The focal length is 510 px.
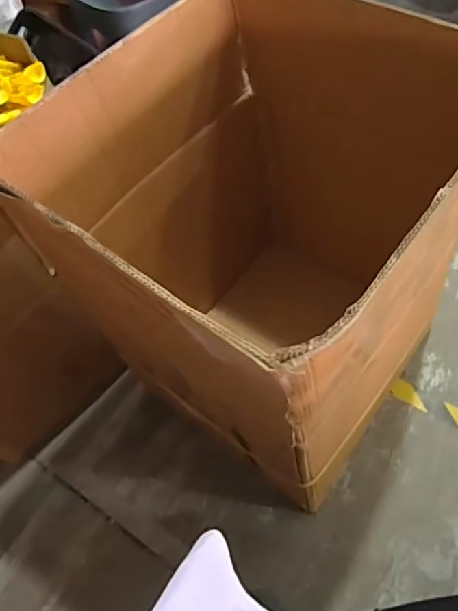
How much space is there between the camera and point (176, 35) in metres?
0.849

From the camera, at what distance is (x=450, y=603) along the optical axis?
1.694 feet

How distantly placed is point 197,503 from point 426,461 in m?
0.524

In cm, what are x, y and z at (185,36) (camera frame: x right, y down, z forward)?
(-7.1, -46.7, 86.4)

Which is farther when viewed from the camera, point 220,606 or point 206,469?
point 206,469

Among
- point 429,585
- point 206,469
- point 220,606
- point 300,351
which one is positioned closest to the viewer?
point 220,606

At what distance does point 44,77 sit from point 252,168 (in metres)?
0.466

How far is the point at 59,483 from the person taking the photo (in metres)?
1.266

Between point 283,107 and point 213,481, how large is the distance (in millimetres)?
847

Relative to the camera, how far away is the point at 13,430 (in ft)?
4.080

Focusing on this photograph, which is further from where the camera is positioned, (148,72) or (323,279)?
(323,279)

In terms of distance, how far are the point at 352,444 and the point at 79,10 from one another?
5.270 ft

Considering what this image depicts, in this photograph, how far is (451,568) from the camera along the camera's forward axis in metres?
1.038

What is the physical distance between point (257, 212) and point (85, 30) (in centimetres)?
103.5

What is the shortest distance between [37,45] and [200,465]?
1.370 metres

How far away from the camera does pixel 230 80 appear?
3.362 ft

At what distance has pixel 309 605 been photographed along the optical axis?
1.066 m

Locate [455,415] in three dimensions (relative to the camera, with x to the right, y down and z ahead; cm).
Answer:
(54.3, 25.7, 117.8)

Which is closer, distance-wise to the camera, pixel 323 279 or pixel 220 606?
pixel 220 606

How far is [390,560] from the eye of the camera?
1.063m

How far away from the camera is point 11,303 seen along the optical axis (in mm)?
978

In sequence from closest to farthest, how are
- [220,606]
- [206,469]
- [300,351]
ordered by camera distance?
[220,606]
[300,351]
[206,469]

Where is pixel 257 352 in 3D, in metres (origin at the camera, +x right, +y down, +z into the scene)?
(0.029, 0.042, 0.479)
